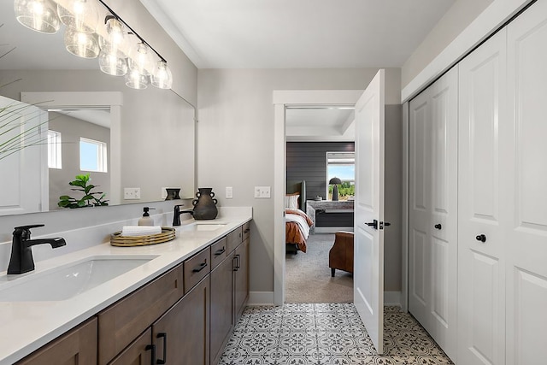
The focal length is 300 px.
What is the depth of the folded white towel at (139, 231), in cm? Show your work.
Opposite edges: (121, 230), (161, 230)
Actual size ≈ 21.5 cm
Apparent size = 161 − 121 = 40 px
Depth = focal length × actual size ÷ apparent size = 300 × 21.5 ÷ 40 = 161.2 cm
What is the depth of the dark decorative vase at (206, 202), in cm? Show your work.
Opposite edges: (205, 187), (205, 220)
Actual size ≈ 29.8 cm
Apparent size = 220 − 187 = 33 px
Depth = focal length × actual size ÷ apparent size = 300 × 29.8 ÷ 33 = 270.9 cm
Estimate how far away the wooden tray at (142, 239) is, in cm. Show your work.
Opposite edges: (109, 240), (175, 234)
Actual size ≈ 35.2 cm
Apparent size = √((175 − 109)² + (240 − 234)²) = 66 px
Depth = focal length × actual size ÷ apparent size = 300 × 35.2 ÷ 66 = 160.0 cm
